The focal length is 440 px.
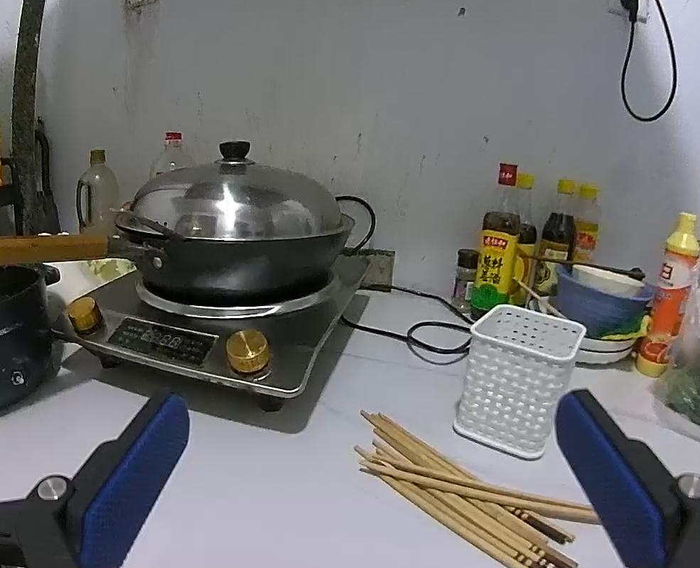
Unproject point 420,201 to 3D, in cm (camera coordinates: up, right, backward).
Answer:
(15.2, 13.0, -79.2)

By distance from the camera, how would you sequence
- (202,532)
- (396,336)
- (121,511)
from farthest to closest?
(396,336) → (202,532) → (121,511)

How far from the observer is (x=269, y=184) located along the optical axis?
51.8cm

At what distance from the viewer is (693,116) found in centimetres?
62.7

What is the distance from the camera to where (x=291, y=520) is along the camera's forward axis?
0.310 meters

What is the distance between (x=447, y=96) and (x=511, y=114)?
0.122 meters

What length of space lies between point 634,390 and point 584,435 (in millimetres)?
528

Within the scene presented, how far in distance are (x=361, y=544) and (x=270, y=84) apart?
0.771 metres

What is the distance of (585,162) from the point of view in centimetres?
70.8

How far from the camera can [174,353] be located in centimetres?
42.0

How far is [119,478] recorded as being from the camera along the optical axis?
0.074 metres

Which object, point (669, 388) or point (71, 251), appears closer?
point (71, 251)

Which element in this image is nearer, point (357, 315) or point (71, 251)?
point (71, 251)

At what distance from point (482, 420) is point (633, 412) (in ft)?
0.739

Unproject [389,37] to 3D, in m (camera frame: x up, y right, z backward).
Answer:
(0.450, 0.068, -0.706)

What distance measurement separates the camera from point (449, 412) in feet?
1.521

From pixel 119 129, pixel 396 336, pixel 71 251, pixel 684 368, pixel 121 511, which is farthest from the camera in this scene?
pixel 119 129

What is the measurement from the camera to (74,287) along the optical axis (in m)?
0.558

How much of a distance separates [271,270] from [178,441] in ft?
1.235

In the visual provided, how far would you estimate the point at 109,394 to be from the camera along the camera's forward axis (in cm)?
44.4

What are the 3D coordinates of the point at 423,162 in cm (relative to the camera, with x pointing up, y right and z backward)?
(22.1, 13.3, -76.9)

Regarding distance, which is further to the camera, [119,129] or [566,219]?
[119,129]

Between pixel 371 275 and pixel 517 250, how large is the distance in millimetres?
283
